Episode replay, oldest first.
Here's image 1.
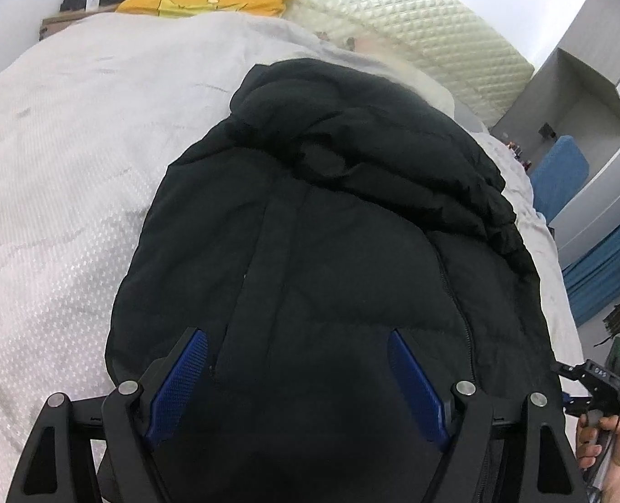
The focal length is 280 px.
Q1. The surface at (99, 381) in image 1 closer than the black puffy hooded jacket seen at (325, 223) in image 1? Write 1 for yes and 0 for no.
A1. 1

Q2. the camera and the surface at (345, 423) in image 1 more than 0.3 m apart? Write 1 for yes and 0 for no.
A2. 0

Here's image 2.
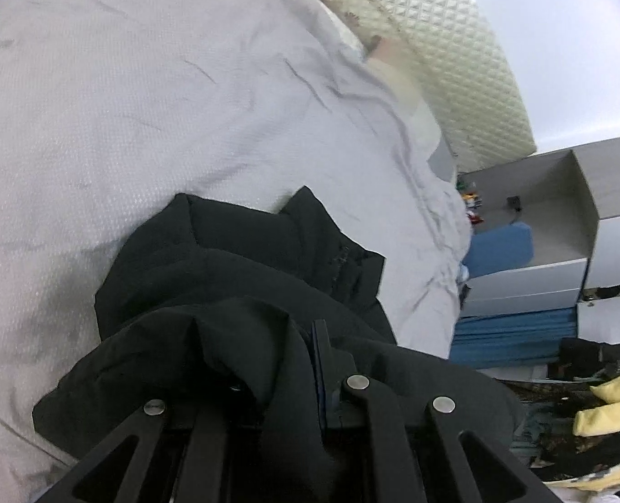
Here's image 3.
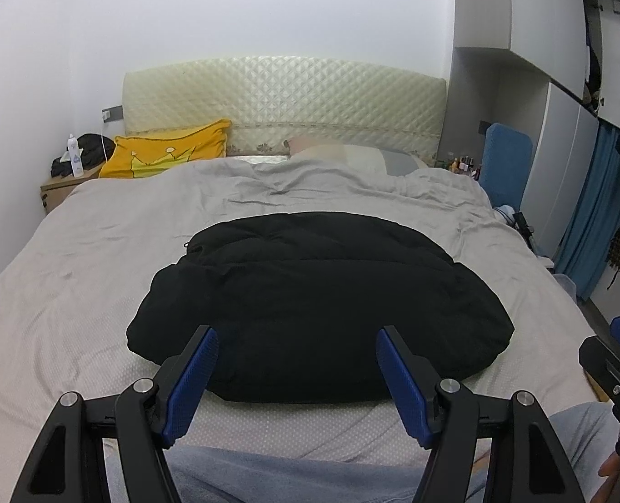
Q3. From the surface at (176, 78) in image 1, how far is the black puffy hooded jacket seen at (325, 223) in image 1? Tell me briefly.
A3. The distance is about 0.386 m.

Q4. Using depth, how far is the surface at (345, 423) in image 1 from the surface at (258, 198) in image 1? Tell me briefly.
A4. They're about 0.190 m apart.

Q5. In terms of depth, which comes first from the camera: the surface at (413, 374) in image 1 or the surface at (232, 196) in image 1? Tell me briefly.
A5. Should be the surface at (413, 374) in image 1.

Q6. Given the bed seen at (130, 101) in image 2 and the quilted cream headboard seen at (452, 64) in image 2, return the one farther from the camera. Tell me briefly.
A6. That's the quilted cream headboard.

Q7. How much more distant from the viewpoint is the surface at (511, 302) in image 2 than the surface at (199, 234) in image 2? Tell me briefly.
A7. My estimate is 1.285 m.

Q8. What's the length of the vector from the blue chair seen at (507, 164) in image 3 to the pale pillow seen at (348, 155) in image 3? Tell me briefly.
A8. Straight line: 0.812 m.

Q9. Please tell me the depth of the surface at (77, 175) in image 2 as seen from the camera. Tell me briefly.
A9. 0.213 m.

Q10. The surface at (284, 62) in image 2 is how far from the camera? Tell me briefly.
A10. That's 0.462 m.

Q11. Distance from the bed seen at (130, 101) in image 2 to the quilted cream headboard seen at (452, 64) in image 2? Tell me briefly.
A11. It comes to 1.159 m.

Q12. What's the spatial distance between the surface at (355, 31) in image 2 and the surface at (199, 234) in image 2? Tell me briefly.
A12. They're about 1.072 m apart.

